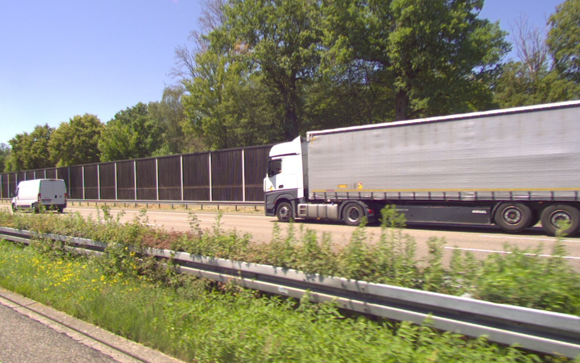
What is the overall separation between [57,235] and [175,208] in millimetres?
30450

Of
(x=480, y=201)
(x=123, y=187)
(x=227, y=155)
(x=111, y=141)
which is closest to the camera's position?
(x=480, y=201)

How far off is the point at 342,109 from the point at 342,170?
23967 mm

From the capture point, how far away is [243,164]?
33.0 meters

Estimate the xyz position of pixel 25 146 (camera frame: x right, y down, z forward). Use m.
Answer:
(-41.96, -5.45, 63.90)

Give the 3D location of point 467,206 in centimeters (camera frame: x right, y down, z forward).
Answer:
(632, 88, 1513)

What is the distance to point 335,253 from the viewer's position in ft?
31.6

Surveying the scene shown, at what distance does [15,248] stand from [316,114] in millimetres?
40431

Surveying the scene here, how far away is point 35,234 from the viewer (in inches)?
335

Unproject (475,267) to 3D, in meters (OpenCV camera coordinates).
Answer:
(1.61, 0.72, 3.69)

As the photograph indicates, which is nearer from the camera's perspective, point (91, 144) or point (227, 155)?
point (227, 155)

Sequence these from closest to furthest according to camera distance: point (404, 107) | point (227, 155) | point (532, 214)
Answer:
point (532, 214) < point (227, 155) < point (404, 107)

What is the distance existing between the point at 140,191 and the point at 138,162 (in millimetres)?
2976

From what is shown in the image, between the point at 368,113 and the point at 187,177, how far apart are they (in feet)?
67.7

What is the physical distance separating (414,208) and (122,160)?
40.5 metres

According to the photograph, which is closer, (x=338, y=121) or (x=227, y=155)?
(x=227, y=155)

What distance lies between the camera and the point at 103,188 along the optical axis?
47.0 meters

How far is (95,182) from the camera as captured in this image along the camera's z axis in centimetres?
4794

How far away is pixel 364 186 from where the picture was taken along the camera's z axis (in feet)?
55.4

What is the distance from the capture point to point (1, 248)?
31.5 ft

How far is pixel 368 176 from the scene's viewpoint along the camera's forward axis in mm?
16754

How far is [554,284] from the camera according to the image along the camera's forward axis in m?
3.06

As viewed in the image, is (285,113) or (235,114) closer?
(235,114)
